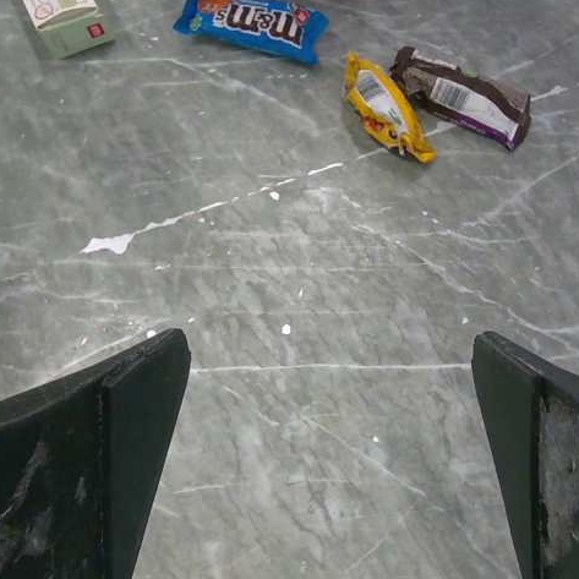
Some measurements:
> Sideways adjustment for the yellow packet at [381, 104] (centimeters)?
right 2.8
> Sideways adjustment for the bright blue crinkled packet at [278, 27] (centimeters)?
left 6.0
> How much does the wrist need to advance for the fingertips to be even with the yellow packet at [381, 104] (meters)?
0.268
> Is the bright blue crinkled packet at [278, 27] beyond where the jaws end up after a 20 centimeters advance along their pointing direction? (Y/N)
Y
